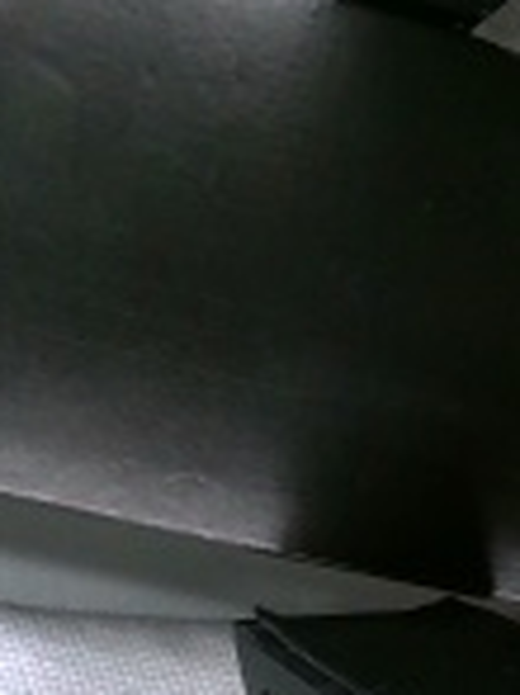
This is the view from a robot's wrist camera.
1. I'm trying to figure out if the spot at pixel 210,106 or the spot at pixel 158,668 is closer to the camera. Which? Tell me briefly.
It looks like the spot at pixel 210,106 is nearer.
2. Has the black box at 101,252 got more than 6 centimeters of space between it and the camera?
yep
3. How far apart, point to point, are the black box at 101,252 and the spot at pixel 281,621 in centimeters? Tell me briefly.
I get 3.7 centimeters.
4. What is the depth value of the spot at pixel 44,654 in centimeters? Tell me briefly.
The depth is 10.7 centimeters.
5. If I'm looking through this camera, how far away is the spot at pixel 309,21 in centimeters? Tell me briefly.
Around 8.1 centimeters.
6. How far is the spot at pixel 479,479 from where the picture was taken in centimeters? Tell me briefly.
The depth is 9.4 centimeters.
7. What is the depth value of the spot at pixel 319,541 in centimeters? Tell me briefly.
Estimated at 8.7 centimeters.
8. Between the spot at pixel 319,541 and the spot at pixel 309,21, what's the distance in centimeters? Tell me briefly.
Looks like 4.2 centimeters.
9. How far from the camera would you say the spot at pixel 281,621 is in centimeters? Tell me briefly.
About 9.4 centimeters.
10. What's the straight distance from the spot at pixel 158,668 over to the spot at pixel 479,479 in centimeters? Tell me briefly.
Best guess: 4.1 centimeters.
